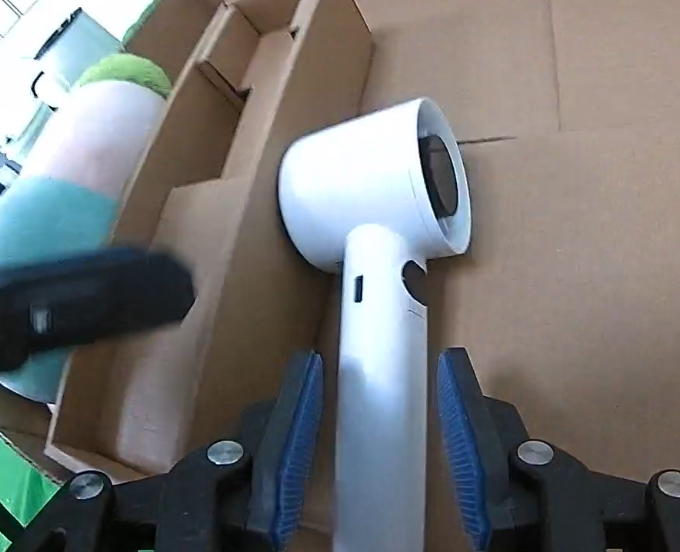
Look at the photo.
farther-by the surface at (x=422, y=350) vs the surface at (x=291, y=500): 0.05 meters
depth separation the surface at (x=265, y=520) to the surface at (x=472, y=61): 0.12 meters
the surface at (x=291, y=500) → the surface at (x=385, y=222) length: 0.09 meters
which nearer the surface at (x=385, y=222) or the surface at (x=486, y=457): the surface at (x=486, y=457)
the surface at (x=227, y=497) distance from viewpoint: 0.08 meters
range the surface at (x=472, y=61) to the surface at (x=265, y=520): 0.20 meters
